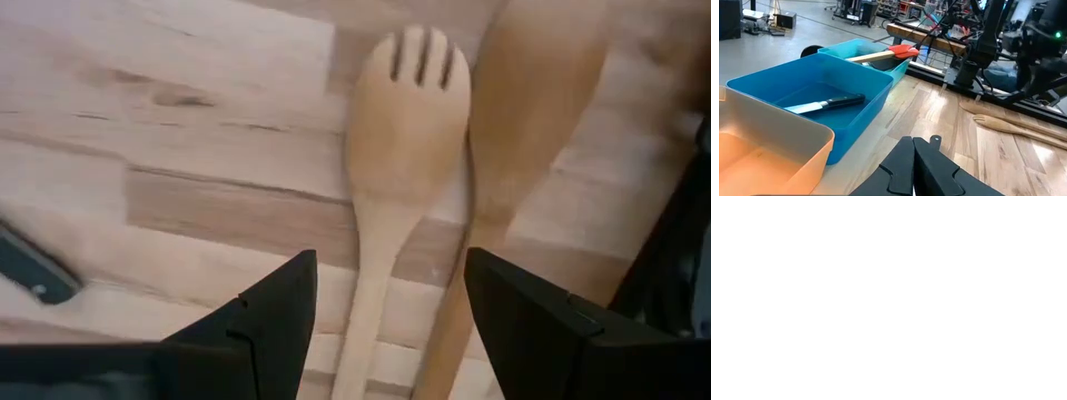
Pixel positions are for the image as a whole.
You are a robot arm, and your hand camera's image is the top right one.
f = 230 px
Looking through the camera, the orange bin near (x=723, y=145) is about 299 millimeters away.
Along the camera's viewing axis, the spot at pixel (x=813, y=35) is 4235 millimeters out.
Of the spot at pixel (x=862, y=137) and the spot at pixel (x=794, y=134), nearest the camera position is the spot at pixel (x=794, y=134).
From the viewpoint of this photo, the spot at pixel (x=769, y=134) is 301 millimeters away.
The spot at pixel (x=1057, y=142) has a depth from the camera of 557 millimeters.
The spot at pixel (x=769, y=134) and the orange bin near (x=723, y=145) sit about 63 millimeters from each other.
